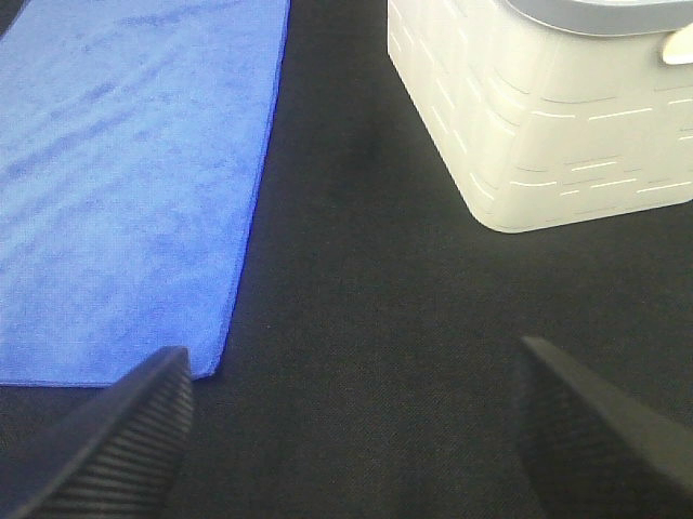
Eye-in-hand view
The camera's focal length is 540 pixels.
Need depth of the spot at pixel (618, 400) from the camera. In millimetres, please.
Around 89 mm
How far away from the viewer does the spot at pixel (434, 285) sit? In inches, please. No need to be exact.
Around 16 in
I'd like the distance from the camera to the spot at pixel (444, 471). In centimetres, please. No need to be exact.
Around 33 cm
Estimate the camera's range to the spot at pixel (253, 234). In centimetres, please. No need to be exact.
Around 45 cm
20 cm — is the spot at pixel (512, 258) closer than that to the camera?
Nope
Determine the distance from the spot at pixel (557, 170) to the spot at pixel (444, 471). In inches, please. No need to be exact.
Around 8 in
